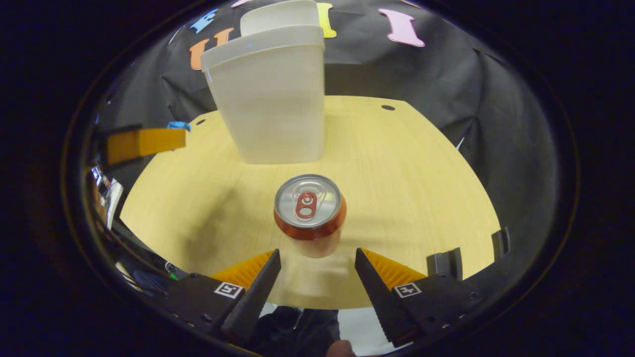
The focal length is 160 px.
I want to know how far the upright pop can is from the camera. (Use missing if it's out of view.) ~116 mm
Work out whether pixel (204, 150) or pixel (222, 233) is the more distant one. Pixel (204, 150)
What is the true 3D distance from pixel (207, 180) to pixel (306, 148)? ~250 mm
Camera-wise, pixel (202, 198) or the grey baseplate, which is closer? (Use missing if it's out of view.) missing
